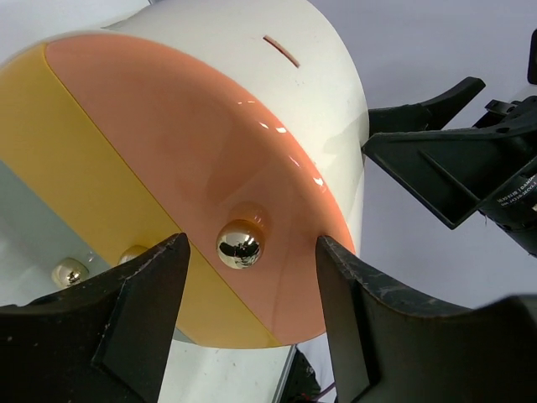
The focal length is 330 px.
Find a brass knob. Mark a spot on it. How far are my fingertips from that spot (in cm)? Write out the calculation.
Where the fingertips would meet: pixel (250, 241), depth ≈ 14.9 cm
Brass knob: pixel (239, 243), depth ≈ 14.7 cm
Forward = object depth − fingertip depth = 14.7 − 14.9 = -0.2 cm
Right of the fingertips ≈ -0.5 cm
Down from the fingertips ≈ 0.1 cm
Distance = √(forward² + right² + down²) = √((-0.2)² + (-0.5)² + 0.1²) = 0.5 cm
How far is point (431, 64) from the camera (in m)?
0.429
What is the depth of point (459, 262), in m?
0.586
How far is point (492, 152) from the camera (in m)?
0.200
